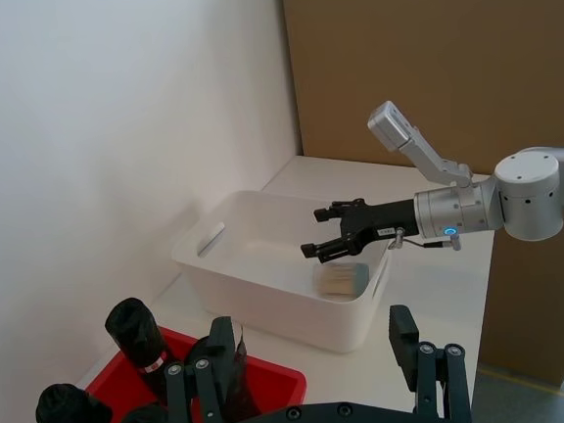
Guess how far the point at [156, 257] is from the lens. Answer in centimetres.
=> Estimated at 65.8 cm.
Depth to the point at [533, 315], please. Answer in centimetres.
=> 97.1 cm.
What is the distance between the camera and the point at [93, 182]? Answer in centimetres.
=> Approximately 53.2 cm.
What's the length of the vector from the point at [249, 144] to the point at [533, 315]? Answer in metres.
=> Somewhere around 0.837 m.
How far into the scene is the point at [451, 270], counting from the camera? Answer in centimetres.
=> I'd say 60.9 cm.
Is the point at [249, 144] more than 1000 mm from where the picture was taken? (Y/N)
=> N
